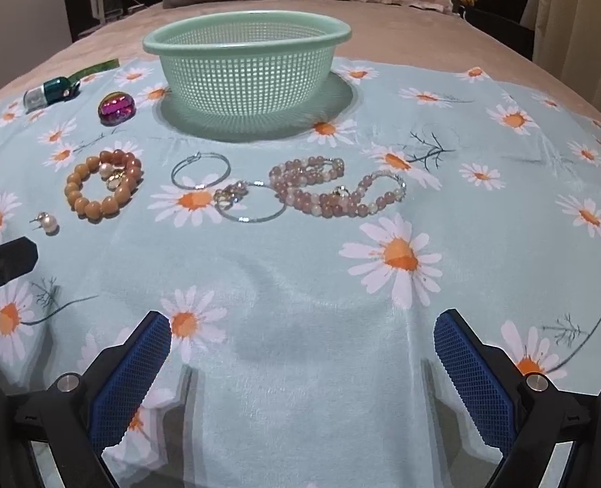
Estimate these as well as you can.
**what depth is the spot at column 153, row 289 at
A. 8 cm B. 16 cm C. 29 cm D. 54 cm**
B. 16 cm

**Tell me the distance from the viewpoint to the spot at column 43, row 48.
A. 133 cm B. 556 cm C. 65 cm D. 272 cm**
A. 133 cm

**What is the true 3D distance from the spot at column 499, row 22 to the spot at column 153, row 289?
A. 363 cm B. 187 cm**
B. 187 cm

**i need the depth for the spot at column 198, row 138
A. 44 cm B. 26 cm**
B. 26 cm

